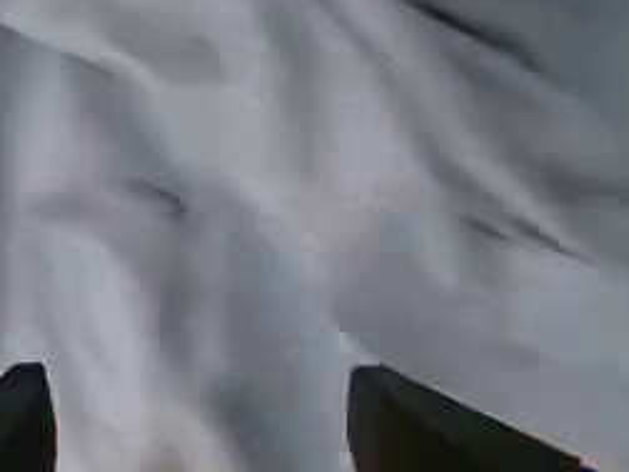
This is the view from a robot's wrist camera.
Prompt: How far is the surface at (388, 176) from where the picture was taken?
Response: 19.6 centimetres or so.

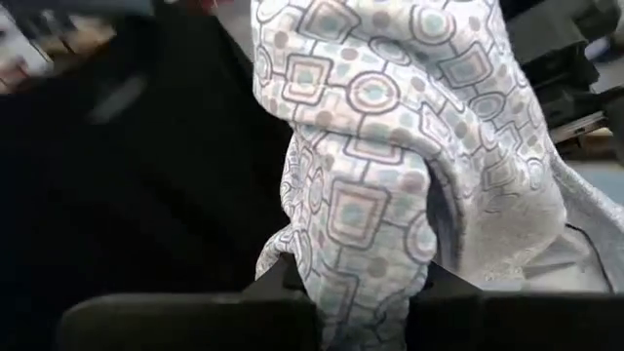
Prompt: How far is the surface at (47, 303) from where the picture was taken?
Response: 24.8 centimetres or so.

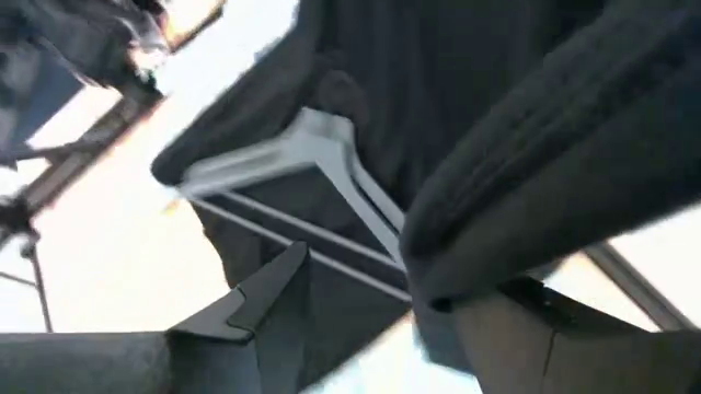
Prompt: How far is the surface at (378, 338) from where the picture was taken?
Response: 41.1 centimetres or so.

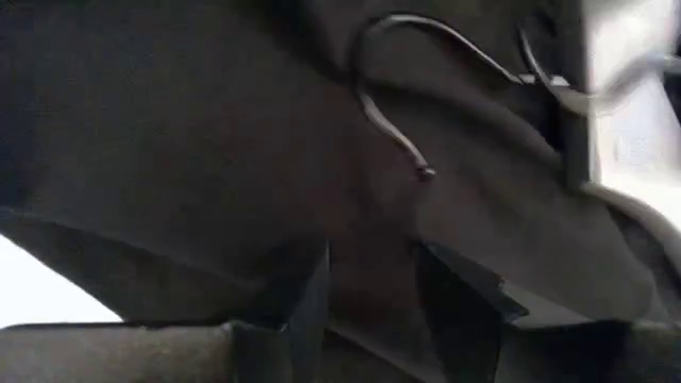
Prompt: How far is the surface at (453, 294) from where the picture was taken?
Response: 7.7 centimetres or so.

